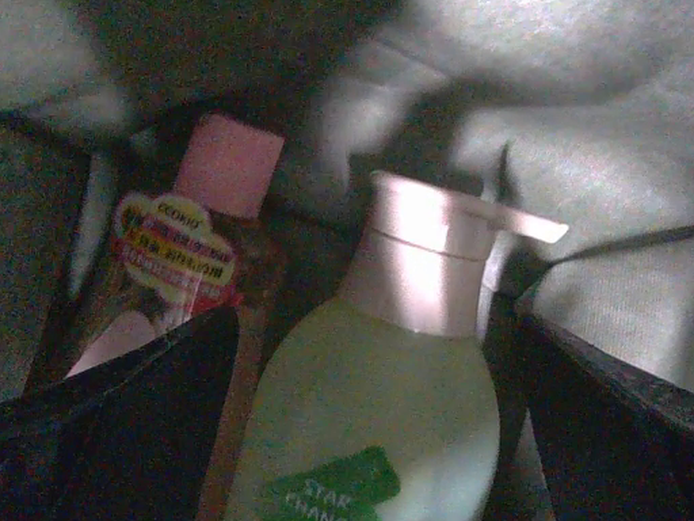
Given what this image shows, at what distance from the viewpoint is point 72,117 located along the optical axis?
17.4 centimetres

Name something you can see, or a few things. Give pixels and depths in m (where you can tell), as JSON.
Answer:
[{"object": "white cap", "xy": [416, 259], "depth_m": 0.162}, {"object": "fabric", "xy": [599, 130]}, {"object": "pink cap", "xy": [229, 166], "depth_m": 0.180}]

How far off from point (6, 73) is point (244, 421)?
0.434 ft

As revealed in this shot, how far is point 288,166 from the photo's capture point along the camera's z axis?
0.651 ft

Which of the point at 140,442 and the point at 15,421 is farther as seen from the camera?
the point at 140,442

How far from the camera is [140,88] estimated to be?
6.47 inches

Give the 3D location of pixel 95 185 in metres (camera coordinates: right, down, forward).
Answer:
(-0.101, -0.030, 0.219)

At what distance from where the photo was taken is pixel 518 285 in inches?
7.31

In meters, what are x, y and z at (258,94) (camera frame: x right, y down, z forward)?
(-0.029, -0.055, 0.177)

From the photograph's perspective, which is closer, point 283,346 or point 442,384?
point 442,384

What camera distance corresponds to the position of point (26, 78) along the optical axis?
0.146 m

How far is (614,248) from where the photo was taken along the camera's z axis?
16.8cm

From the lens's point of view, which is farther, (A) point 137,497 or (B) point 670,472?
(A) point 137,497

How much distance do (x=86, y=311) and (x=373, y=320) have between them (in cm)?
10.3

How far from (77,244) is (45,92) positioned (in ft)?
0.243

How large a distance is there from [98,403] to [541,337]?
0.309 feet

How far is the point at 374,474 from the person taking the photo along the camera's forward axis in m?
0.158

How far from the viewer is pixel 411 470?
0.158 m
